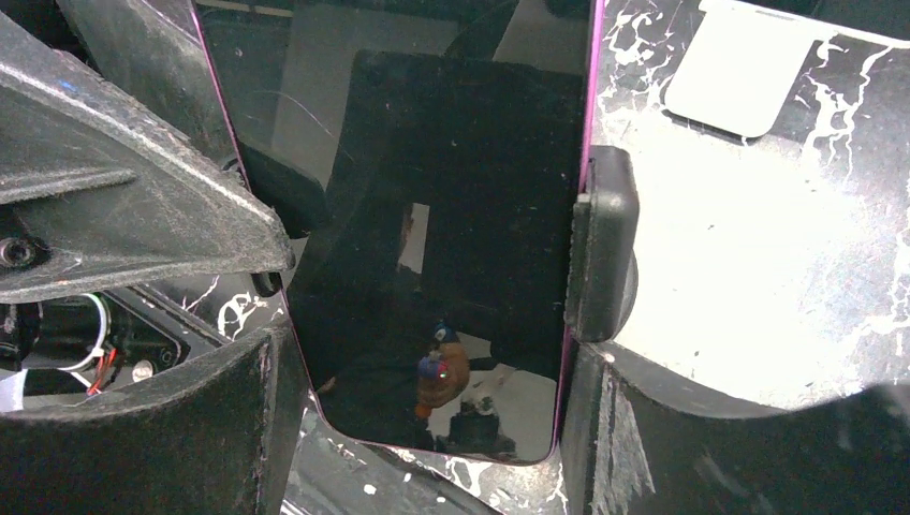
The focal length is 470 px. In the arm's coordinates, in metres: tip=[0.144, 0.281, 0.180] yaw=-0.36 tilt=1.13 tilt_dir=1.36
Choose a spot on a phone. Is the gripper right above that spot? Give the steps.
Phone: pixel (409, 104)
Going straight down, the gripper lands at: (431, 317)
Gap right in the picture ≈ 0.021 m (measured in the arm's xy plane; from this camera angle, the point appears left of the landing spot)
Gap up in the picture ≈ 0.030 m
Picture right, in the arm's axes = (cos(yaw), sin(yaw)) = (cos(-0.36), sin(-0.36)) = (0.936, -0.352)
Picture up, in the arm's axes = (-sin(yaw), cos(yaw)) = (0.352, 0.936)
Move = gap right × picture right + gap up × picture up = 0.021 × (0.936, -0.352) + 0.030 × (0.352, 0.936) = (0.030, 0.021) m
Goal = tip + move = (0.144, 0.281) + (0.030, 0.021) = (0.174, 0.302) m
Length of the move = √(0.030² + 0.021²) = 0.037 m
Lined up (within 0.02 m)? 0.037 ≥ 0.02, so no
